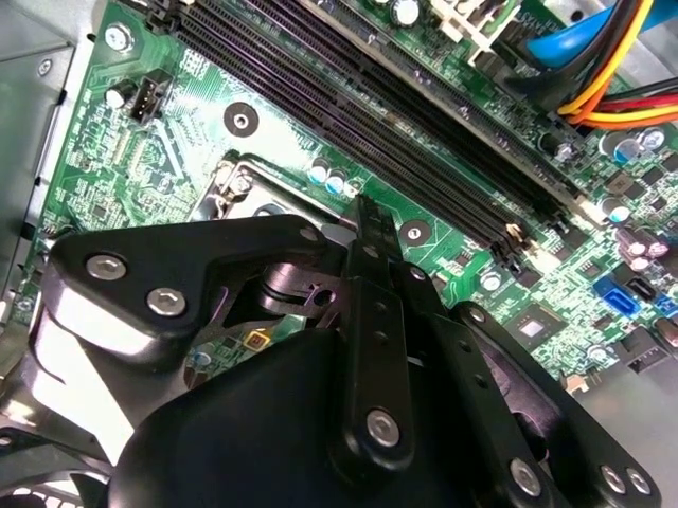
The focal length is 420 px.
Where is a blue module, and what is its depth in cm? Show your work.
Pixel: (608, 290)
Opposite edges: (598, 280), (635, 313)
Size in the image = sqrt((635 - 598)^2 + (313 - 280)^2) = 50 px
Physical size: about 2.0 cm
Depth = focal length * physical size / size in the image = 420 * 2.0 / 50 = 16.8 cm
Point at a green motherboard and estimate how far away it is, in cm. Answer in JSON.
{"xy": [128, 174], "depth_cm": 15.5}
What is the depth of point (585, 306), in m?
0.176
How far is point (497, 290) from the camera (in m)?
0.175
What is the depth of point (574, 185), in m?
0.135
